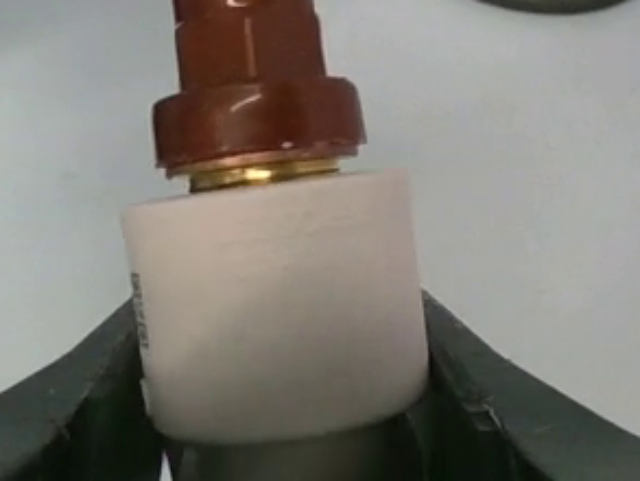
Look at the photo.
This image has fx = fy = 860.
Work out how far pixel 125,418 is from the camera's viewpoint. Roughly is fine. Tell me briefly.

Around 0.11 meters.

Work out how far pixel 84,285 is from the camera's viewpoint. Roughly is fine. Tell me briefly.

Around 0.36 meters.

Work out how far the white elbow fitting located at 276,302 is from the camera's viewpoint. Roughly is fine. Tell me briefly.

Around 0.10 meters.

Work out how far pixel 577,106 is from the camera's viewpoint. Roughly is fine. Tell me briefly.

Around 0.43 meters.

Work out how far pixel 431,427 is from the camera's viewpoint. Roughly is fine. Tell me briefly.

Around 0.11 meters.

